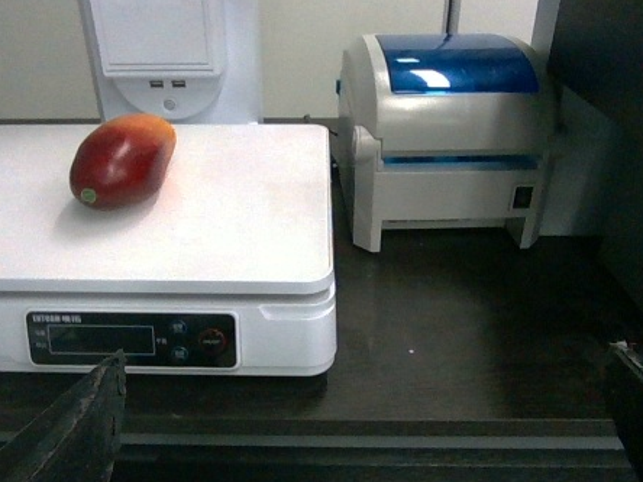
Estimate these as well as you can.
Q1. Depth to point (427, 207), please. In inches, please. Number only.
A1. 20.6

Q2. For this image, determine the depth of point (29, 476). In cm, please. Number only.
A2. 7.0

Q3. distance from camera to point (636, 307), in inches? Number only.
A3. 18.8

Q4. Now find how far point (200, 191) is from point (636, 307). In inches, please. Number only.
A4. 14.2

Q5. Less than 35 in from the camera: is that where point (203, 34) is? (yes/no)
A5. yes

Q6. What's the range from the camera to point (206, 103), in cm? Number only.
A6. 64.7

